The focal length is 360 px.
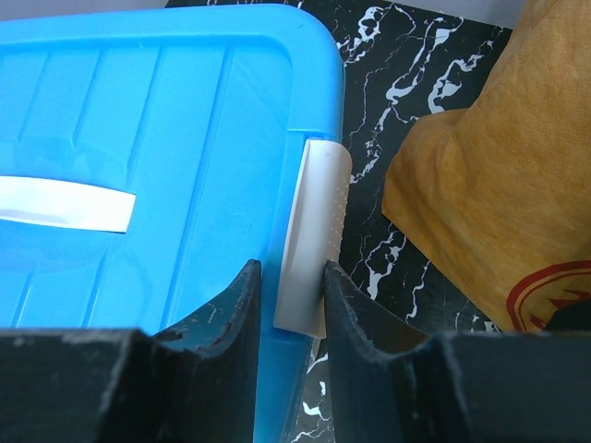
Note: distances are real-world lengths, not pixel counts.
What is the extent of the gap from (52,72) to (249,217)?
0.515 feet

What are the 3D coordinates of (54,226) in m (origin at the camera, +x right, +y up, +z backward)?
(-0.125, -0.001, -0.183)

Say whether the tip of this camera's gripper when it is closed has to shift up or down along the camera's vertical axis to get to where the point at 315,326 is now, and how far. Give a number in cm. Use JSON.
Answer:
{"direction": "down", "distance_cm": 2.0}

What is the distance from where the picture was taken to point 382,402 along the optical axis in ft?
0.184

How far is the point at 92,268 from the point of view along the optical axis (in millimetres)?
173

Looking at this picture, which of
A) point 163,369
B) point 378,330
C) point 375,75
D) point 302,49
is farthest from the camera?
point 375,75

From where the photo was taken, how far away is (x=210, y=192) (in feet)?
0.554

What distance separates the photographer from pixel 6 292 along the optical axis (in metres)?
0.180

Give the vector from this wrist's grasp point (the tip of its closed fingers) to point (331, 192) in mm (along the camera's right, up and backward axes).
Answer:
(15, 33, 0)

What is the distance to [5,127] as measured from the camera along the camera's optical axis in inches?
8.16

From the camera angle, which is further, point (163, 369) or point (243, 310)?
point (243, 310)

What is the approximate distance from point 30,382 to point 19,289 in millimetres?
189

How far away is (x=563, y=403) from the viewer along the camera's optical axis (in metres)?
0.030

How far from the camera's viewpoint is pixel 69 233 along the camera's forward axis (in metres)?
0.181

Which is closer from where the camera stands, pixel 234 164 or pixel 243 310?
pixel 243 310

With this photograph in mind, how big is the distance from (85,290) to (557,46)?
0.225 meters

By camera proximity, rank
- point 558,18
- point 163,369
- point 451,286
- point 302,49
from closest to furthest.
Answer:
point 163,369
point 558,18
point 302,49
point 451,286

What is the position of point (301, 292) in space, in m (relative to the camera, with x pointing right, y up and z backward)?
(0.001, -0.026, -0.140)

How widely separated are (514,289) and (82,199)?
0.816ft

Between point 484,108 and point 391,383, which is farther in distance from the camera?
point 484,108

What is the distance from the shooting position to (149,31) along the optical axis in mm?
191

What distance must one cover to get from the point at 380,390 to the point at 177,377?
0.029 m

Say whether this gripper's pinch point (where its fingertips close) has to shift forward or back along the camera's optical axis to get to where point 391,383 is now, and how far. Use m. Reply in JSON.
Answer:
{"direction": "back", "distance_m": 0.100}

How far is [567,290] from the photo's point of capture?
191mm

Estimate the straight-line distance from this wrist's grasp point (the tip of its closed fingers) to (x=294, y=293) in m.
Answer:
0.012

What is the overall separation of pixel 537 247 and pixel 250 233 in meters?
0.147

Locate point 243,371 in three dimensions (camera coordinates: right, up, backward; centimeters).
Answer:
(-1.4, -3.5, -8.7)
